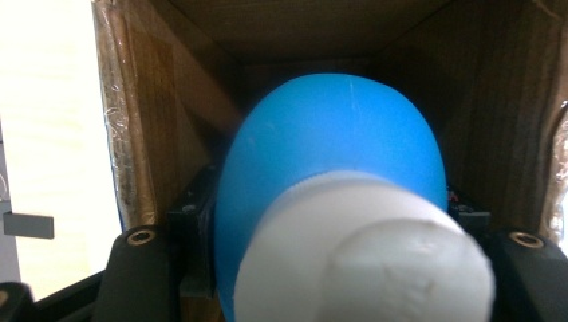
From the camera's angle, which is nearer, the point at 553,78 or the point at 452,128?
the point at 553,78

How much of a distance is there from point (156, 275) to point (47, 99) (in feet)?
0.829

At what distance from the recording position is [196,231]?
7.2 centimetres

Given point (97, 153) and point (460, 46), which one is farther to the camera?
point (97, 153)

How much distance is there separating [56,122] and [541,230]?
30.4cm

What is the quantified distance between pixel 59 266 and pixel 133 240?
0.260 meters

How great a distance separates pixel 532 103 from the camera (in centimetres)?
6.7

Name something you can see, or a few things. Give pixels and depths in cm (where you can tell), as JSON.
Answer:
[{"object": "white cap", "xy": [362, 262]}, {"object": "blue bottle", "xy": [335, 141]}, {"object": "box", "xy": [153, 134], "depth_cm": 6.8}]

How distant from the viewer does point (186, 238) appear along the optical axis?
72 millimetres

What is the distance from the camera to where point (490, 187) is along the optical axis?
0.076 meters

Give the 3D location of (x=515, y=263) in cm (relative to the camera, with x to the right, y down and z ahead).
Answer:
(4.9, 2.1, 6.0)

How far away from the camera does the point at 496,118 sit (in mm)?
76

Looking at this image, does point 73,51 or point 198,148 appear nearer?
point 198,148

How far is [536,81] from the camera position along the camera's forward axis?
0.217 ft

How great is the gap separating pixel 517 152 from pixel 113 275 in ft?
0.310

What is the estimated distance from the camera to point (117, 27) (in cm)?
5.6

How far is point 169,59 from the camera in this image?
7.8 cm

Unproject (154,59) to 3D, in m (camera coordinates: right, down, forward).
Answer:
(-0.031, -0.025, 0.070)
